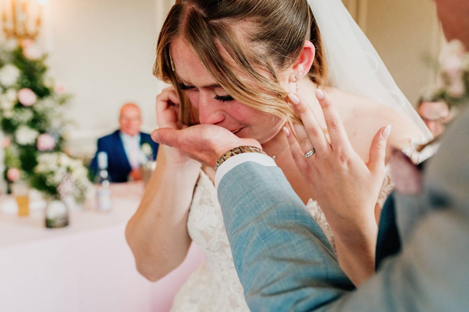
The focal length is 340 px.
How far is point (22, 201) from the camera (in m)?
2.088
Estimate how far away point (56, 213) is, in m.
1.910
